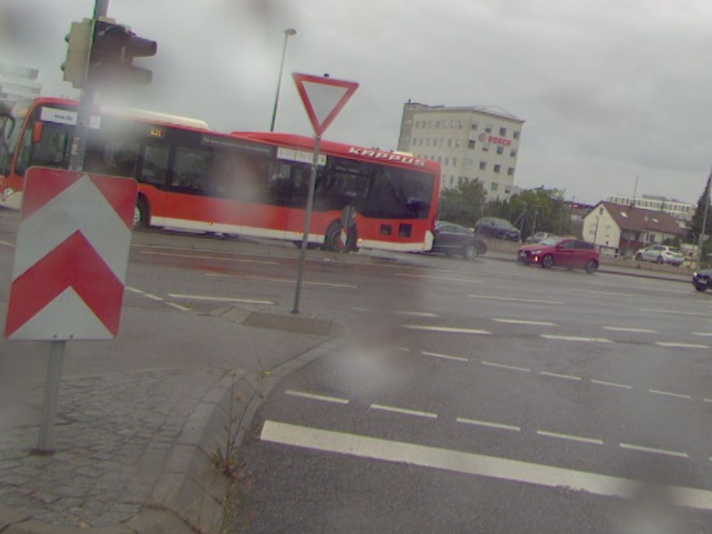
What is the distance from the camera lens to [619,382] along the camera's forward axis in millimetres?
10921

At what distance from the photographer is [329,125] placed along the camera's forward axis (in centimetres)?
1141

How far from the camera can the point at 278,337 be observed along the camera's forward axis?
10.9 meters

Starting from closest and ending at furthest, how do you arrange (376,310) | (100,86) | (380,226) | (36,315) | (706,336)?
1. (100,86)
2. (36,315)
3. (376,310)
4. (706,336)
5. (380,226)

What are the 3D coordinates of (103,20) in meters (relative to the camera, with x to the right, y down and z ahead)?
(-2.19, -2.12, 8.48)

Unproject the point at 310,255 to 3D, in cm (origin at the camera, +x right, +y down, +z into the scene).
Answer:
(-109, -33, 2410)

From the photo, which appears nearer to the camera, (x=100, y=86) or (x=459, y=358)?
(x=100, y=86)

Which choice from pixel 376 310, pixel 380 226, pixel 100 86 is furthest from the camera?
pixel 380 226

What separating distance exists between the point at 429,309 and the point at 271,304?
353cm

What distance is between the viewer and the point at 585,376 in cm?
1095

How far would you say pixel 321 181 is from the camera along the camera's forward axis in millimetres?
28427

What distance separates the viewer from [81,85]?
891 centimetres

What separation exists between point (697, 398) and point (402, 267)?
15673 millimetres

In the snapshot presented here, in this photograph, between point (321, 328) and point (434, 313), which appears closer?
point (321, 328)

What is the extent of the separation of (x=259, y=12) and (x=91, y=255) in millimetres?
7381

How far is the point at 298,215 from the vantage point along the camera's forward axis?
26377mm

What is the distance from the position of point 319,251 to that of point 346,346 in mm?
18106

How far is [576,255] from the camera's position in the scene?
40.4m

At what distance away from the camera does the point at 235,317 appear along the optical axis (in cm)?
1142

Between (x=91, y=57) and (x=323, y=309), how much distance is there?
6.37 m

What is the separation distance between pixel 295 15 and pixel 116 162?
13.7 metres

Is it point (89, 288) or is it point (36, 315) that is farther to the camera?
point (36, 315)

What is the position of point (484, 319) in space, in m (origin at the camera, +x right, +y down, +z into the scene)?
(2.28, 0.90, 15.92)
